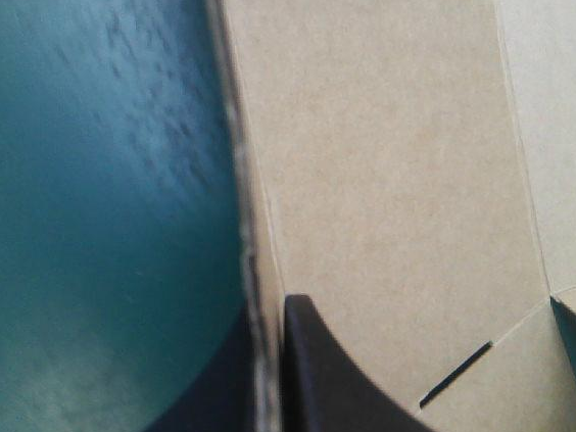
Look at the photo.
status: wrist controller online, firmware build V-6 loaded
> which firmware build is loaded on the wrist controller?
the wrist controller has build V-6 loaded.
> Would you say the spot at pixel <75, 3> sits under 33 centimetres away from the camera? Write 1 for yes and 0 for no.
1
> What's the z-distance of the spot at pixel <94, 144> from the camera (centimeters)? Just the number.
23.7
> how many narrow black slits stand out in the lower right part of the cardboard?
there's one narrow black slit.
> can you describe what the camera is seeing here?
it's a close-up of a plain brown cardboard surface with a blurry edge running down the middle. a teal-blue area fills the left side, and there's a paler strip at the upper right. some dark, out-of-focus shapes show at the bottom.
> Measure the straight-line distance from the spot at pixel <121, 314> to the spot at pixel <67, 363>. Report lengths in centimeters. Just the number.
3.3
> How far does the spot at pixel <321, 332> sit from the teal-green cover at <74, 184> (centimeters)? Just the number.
18.3
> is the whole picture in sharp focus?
no, parts are blurry
